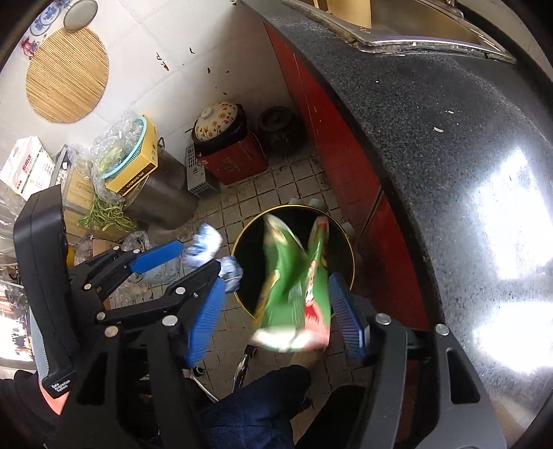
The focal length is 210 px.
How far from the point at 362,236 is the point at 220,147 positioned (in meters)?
0.65

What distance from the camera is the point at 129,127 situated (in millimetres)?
604

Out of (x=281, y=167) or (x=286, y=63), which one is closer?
(x=286, y=63)

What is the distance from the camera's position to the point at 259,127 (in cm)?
88.8

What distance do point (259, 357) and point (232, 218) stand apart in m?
0.68

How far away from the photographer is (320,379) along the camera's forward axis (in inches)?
27.93

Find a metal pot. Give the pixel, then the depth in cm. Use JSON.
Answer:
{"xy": [162, 197], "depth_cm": 86.3}

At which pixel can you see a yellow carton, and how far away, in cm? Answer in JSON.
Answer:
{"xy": [138, 165], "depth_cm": 66.2}

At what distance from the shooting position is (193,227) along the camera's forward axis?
1.08 m

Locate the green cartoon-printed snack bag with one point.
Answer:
[294, 283]

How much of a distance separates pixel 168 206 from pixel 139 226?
0.27 metres

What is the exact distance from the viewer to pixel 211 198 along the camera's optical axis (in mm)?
1091

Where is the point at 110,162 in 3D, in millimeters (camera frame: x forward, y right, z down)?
(608, -651, -249)

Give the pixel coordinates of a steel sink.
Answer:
(431, 31)

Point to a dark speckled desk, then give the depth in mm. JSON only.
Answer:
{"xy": [449, 145], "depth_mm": 107}

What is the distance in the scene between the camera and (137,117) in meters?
0.64

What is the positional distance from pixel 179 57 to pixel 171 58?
3.3cm

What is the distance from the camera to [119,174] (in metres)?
0.63

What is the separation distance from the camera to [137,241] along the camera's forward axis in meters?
0.85

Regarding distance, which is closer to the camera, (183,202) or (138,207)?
(138,207)

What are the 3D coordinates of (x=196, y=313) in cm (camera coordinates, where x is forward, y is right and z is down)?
(8.0, -3.5, 3.7)
